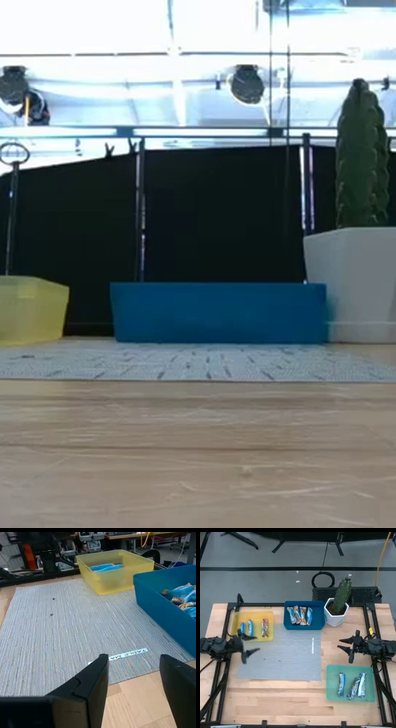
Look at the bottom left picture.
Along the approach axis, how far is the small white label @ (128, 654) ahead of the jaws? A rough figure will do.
That'd be 0.16 metres.

